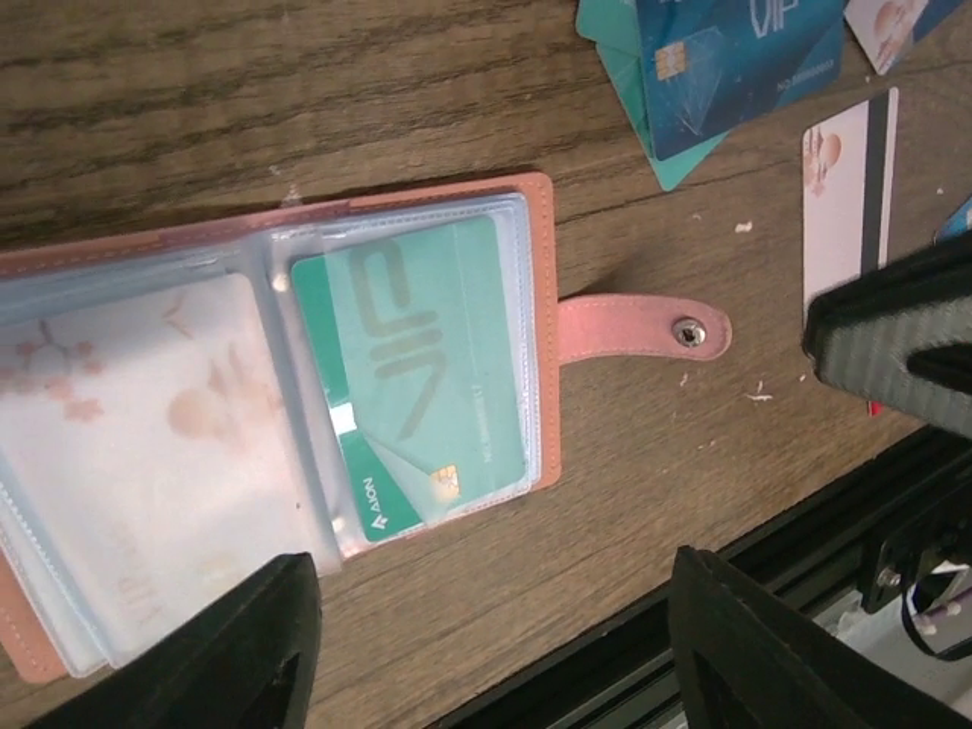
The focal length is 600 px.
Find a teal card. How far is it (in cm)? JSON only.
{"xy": [403, 312], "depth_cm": 15.5}
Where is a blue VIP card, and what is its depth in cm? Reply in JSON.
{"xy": [726, 61], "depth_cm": 18.4}
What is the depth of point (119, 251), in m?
0.12
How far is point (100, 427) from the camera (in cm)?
12.4
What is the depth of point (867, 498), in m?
0.35
